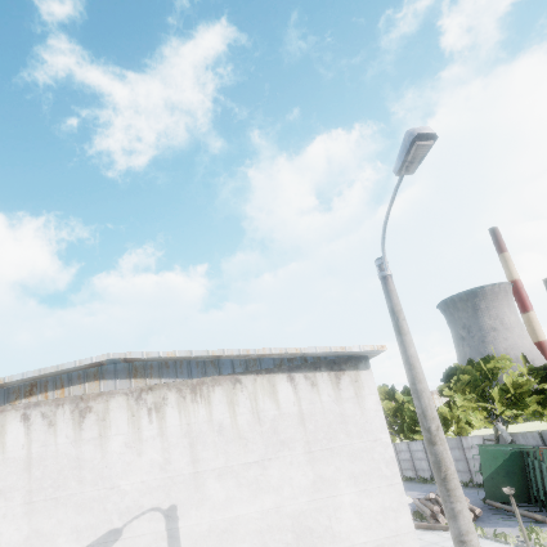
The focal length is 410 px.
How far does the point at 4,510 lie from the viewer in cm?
986

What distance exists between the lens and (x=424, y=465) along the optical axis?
40.3 meters

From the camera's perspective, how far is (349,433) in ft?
41.6

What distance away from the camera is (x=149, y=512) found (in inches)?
416

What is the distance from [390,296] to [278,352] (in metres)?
5.08

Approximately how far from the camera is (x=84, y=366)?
1150cm

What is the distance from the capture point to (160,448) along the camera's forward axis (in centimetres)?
1133

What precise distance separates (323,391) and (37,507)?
8.87m

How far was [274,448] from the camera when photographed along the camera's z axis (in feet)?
39.4

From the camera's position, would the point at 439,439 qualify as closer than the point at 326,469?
Yes

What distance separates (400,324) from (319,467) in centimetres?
618

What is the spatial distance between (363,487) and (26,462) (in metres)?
9.79

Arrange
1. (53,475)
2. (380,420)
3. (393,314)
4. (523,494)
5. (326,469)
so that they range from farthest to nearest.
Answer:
(523,494) > (380,420) > (326,469) > (53,475) > (393,314)

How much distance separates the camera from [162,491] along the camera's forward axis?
1087 cm

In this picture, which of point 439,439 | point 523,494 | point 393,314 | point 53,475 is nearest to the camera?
point 439,439

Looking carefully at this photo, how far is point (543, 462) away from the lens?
832 inches

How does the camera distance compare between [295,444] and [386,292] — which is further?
[295,444]

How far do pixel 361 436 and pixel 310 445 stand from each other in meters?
1.66

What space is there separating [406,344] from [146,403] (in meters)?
7.79

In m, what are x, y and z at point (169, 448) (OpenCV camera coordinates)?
(-3.07, 5.23, 11.39)

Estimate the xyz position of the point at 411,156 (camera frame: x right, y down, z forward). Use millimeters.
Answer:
(2347, -1934, 7628)

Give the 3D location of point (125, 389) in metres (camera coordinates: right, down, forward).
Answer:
(-4.51, 3.61, 11.85)

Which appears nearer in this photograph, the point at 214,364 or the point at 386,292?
the point at 386,292
